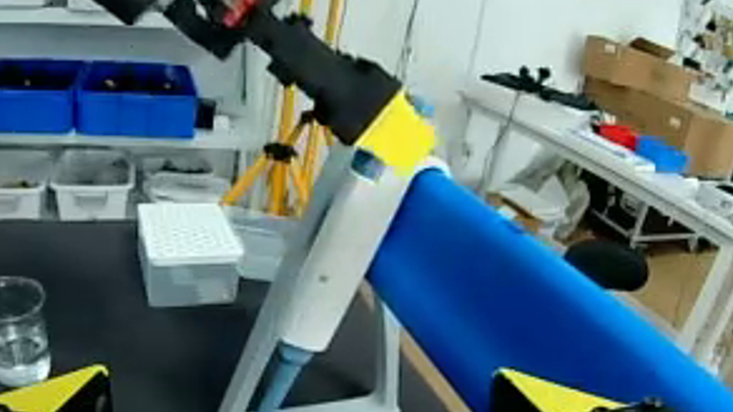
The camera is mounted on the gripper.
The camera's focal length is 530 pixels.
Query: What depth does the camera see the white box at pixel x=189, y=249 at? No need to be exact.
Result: 56 centimeters.
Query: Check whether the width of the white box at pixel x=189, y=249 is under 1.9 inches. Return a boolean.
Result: False
